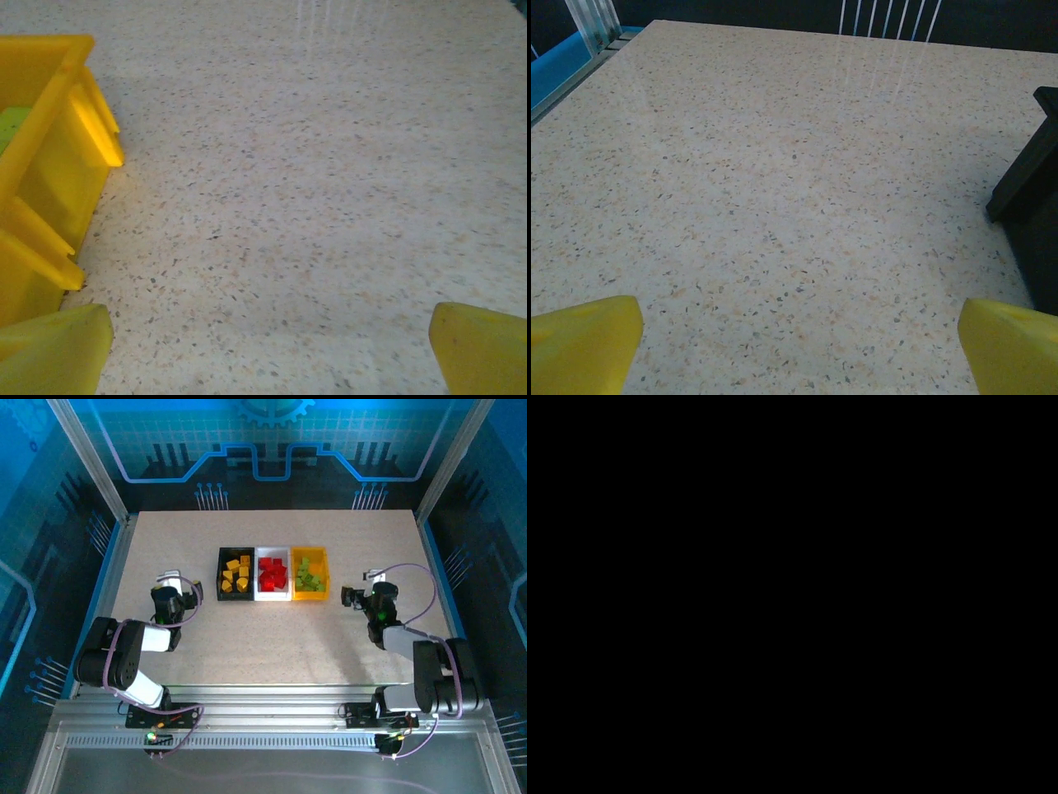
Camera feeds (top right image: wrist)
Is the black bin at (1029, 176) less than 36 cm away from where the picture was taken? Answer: Yes.
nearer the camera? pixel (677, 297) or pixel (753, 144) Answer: pixel (677, 297)
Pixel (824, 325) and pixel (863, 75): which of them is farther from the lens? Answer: pixel (863, 75)
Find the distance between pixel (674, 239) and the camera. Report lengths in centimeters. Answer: 19.7
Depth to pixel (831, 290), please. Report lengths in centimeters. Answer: 17.8
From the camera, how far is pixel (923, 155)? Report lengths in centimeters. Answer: 25.7
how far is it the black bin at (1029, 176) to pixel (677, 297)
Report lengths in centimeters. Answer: 20.8
